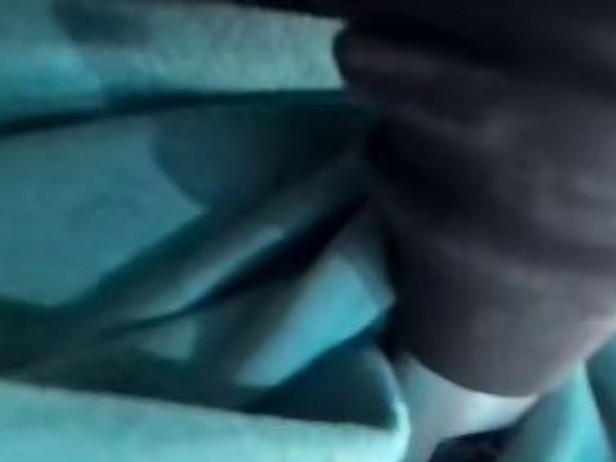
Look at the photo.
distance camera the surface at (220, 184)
About 74 mm
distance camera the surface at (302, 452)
About 61 mm
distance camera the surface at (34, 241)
About 70 mm
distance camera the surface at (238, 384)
About 66 mm
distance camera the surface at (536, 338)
About 59 mm
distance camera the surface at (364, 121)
About 80 mm
